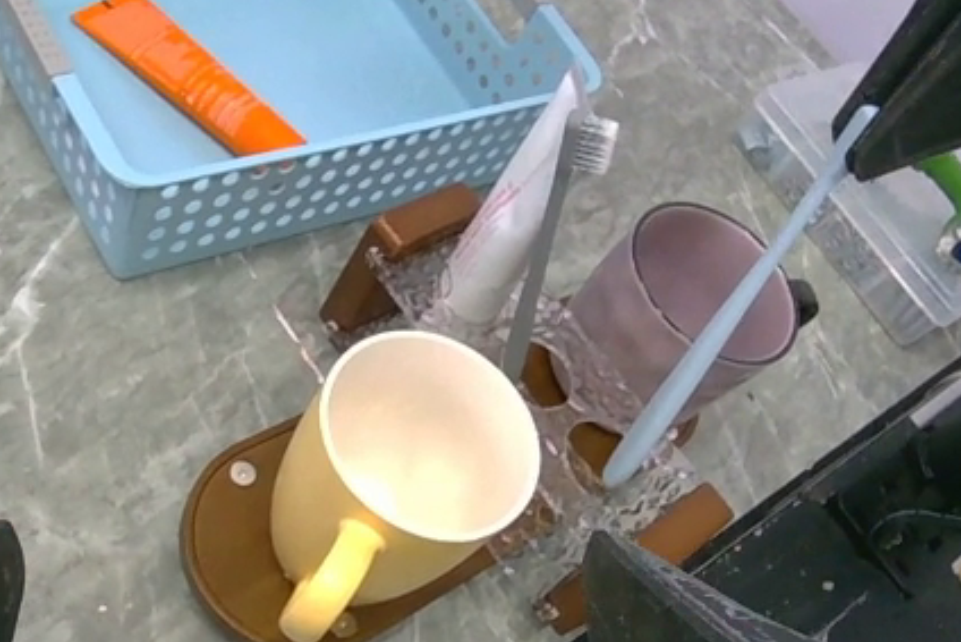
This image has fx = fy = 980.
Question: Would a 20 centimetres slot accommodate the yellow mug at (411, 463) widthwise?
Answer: yes

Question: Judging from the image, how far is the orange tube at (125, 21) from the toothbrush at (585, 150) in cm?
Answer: roughly 31.9 centimetres

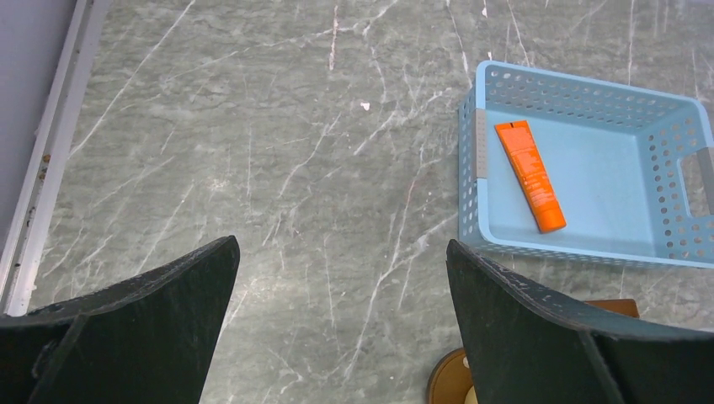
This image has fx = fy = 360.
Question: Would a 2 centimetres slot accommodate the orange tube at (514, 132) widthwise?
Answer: no

